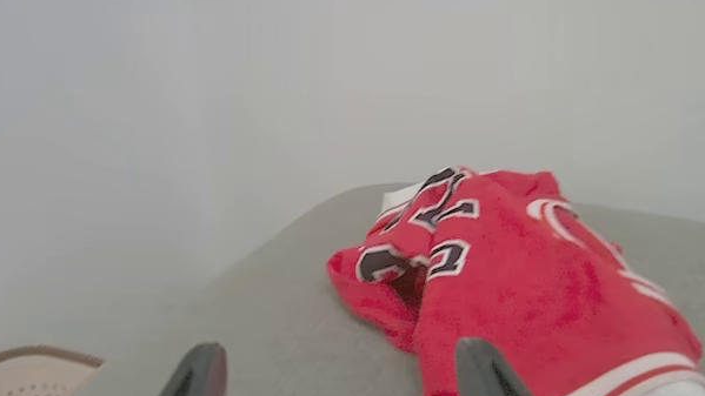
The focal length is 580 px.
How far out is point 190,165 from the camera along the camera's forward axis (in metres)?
0.923

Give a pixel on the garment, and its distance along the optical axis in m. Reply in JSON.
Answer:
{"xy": [537, 322], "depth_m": 0.270}

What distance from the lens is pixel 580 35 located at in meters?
0.617

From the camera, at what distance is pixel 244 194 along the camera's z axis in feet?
2.966

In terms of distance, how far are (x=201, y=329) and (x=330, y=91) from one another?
471mm

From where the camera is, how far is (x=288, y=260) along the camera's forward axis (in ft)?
1.412

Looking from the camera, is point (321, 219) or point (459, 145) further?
point (459, 145)

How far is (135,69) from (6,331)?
0.387 metres

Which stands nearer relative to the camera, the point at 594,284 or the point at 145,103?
the point at 594,284

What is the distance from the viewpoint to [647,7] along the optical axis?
58.4 cm

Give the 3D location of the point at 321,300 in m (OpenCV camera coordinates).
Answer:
(-0.020, 0.067, 0.372)

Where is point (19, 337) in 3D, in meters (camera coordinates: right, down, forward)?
(-0.442, 0.185, 0.743)

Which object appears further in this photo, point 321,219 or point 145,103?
point 145,103

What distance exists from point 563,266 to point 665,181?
40.6 centimetres

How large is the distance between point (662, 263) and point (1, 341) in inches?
29.72

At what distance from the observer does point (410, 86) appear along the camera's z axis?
2.353 feet

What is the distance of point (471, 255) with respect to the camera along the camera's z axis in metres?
0.294

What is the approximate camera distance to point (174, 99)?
2.864ft
